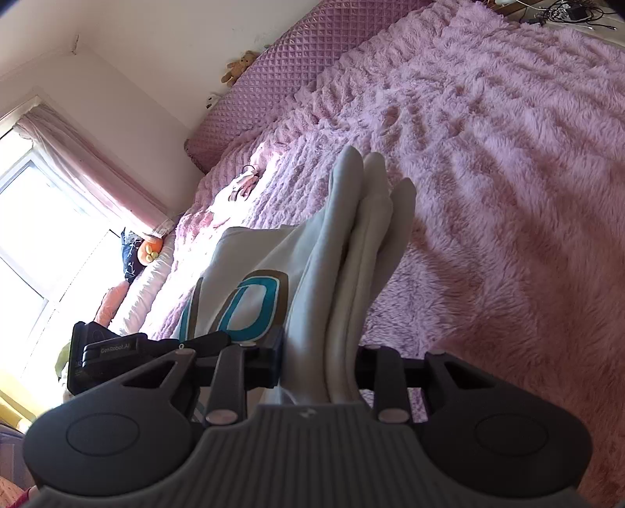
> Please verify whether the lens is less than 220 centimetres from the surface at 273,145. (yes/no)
yes
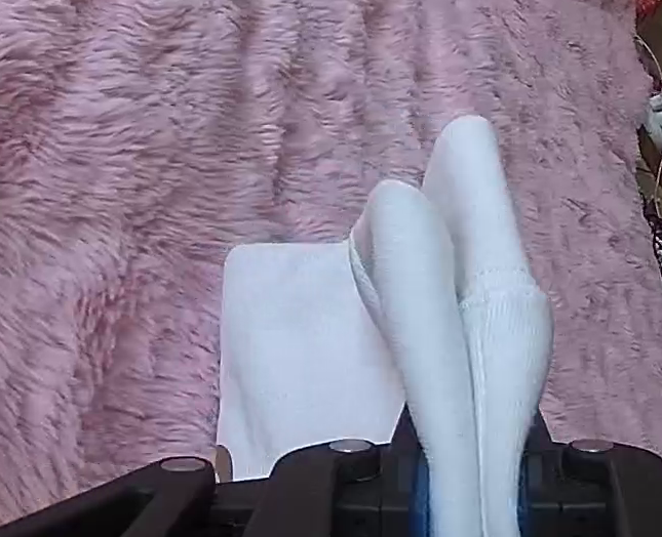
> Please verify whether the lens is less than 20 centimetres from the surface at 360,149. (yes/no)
no
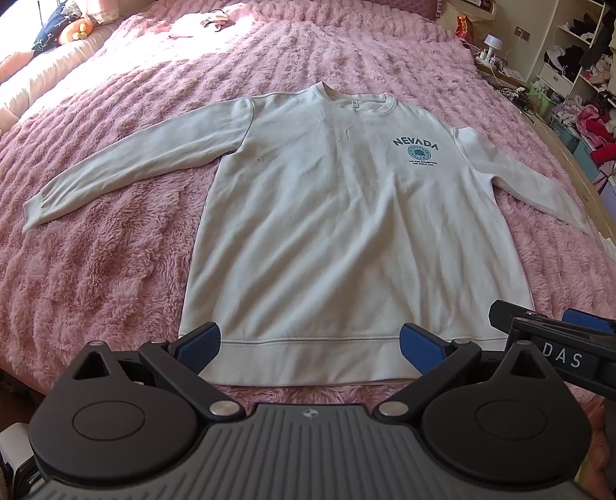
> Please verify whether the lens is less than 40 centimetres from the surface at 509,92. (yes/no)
no
